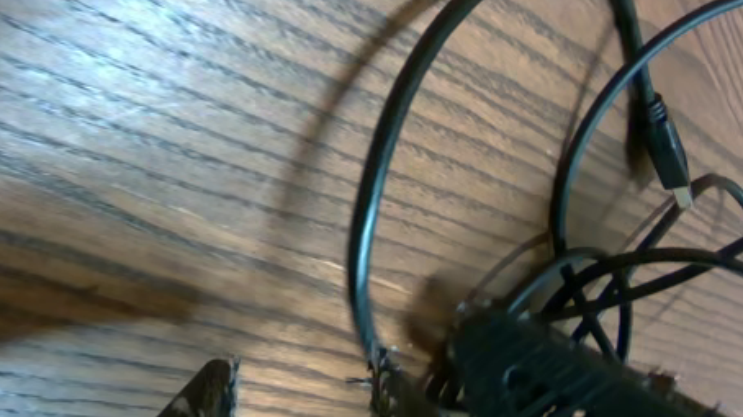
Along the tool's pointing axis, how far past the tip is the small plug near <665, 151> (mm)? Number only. 104
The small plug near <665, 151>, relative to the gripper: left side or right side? right
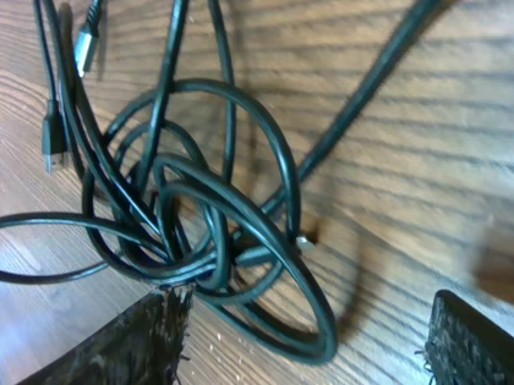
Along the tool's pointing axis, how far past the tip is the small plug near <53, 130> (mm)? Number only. 182
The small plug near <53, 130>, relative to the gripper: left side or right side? left
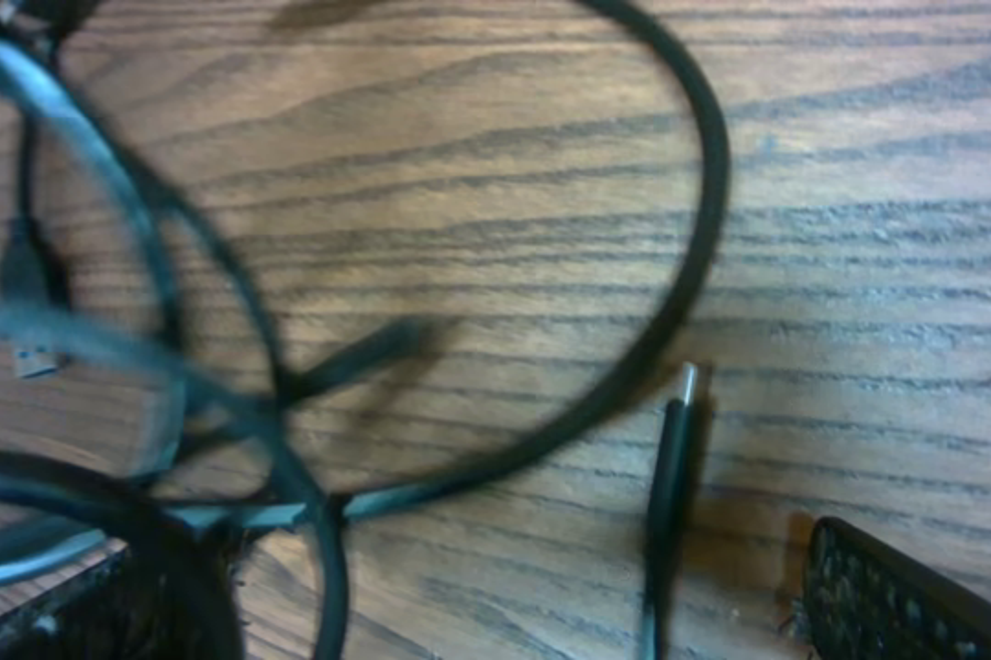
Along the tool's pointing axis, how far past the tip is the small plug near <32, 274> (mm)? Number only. 99
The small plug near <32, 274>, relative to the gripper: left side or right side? left
